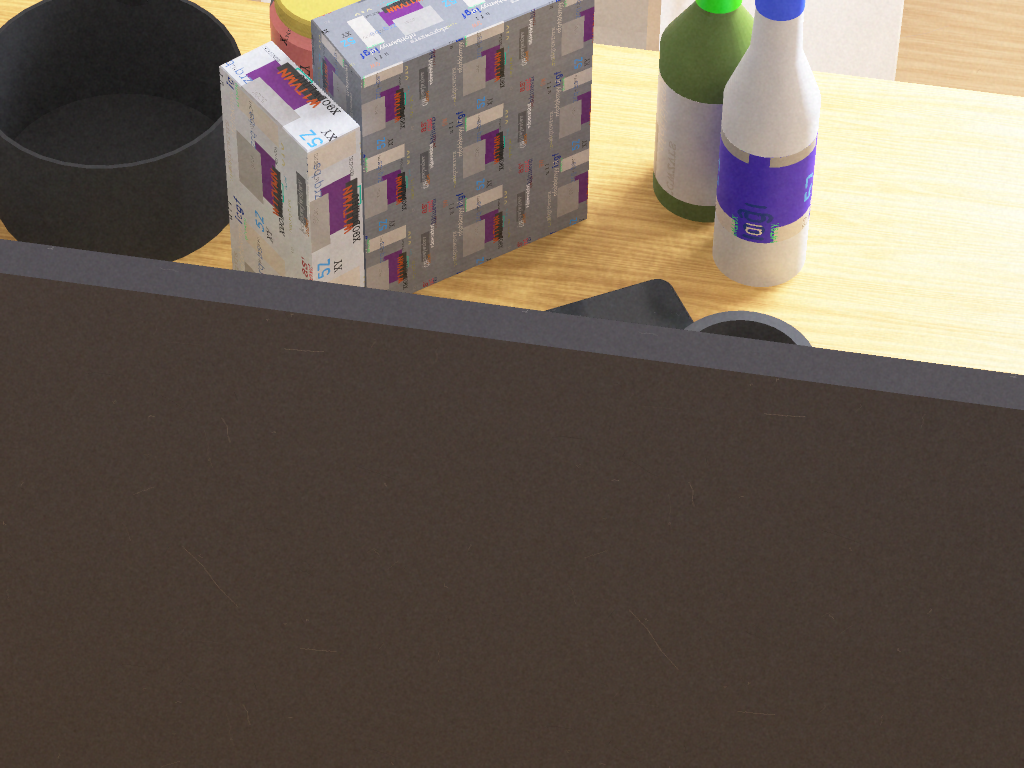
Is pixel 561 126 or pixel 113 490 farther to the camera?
pixel 561 126

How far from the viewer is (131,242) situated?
2342 mm

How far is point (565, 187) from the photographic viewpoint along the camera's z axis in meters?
2.363

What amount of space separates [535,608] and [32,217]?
0.743 meters

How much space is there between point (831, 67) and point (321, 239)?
1.269 m

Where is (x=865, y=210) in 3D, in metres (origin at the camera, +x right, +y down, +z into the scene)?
(0.230, -0.113, 2.405)

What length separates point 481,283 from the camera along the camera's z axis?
7.735 ft

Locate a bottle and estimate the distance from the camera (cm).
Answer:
(767,152), 227.0 cm

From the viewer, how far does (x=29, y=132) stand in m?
2.441

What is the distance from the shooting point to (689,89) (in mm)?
2315

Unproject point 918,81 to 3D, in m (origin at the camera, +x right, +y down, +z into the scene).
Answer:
(0.414, -0.308, 3.771)

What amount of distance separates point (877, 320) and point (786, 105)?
0.170 meters

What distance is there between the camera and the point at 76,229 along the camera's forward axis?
2334 mm

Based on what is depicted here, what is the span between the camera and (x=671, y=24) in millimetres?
2329

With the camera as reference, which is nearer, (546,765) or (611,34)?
(546,765)

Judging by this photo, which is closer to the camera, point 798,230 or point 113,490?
point 113,490

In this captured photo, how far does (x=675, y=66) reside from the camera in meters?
2.313

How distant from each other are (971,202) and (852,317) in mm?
133
